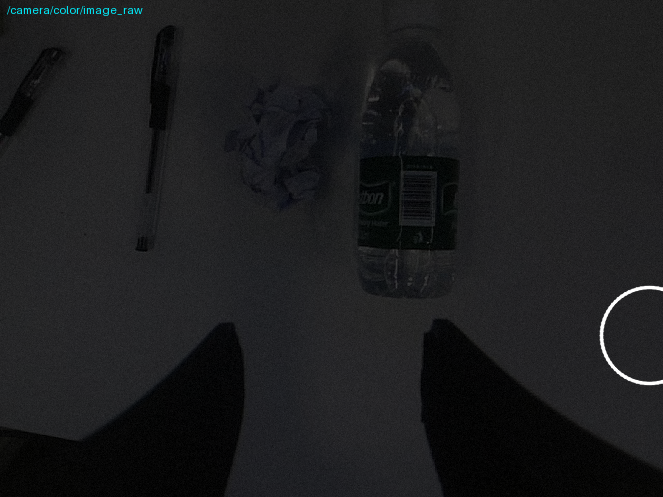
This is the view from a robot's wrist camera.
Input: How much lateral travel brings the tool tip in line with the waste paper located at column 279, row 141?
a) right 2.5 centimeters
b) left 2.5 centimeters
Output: b
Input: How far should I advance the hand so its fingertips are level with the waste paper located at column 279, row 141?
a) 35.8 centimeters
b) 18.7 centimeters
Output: b
